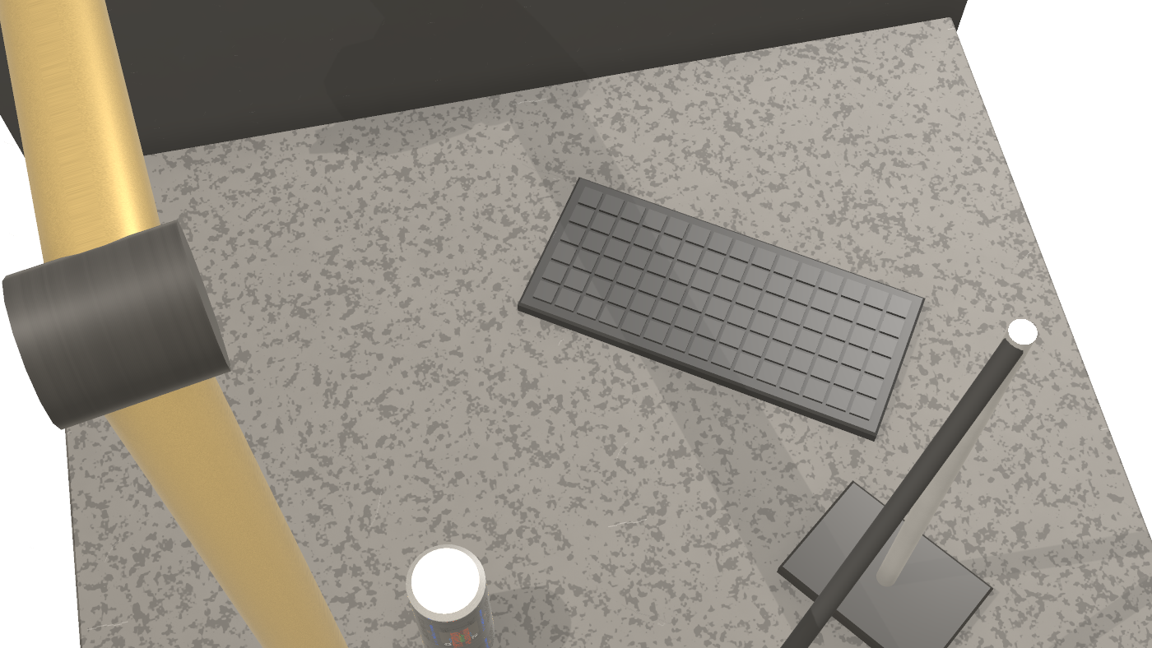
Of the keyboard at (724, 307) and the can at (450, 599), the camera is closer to the can.
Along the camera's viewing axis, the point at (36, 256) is 2.32 m out.
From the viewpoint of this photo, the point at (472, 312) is 1.30 m away.
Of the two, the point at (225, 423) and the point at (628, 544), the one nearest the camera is the point at (225, 423).
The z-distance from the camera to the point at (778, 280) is 1.30 m.
